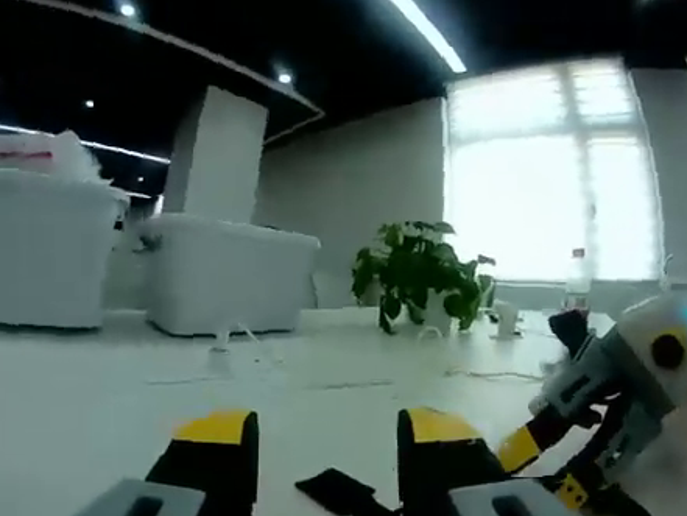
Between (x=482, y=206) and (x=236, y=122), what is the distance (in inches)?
96.08

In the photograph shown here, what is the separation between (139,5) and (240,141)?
173.1cm

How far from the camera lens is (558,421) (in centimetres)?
14.3

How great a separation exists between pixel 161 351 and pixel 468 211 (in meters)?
2.553

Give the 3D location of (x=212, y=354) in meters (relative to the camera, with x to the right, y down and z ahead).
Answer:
(-0.182, 0.137, 0.422)

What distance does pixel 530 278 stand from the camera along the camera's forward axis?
2176 millimetres

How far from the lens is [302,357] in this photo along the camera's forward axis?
555 mm

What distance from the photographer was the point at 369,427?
292 millimetres

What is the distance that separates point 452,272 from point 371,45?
2.436m

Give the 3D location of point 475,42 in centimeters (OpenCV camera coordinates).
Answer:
(115.4, -181.8, 219.7)

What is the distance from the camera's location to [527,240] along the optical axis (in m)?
2.220

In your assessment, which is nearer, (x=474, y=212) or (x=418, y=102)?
(x=474, y=212)

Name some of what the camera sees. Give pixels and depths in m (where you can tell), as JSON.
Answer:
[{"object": "potted plant", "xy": [419, 275], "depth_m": 0.852}, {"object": "desktop", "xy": [7, 418]}]

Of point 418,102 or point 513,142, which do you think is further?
point 418,102

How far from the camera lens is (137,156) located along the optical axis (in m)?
4.306

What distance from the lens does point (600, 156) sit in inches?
71.35

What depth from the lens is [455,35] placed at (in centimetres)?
214.7

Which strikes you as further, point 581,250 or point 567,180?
point 567,180
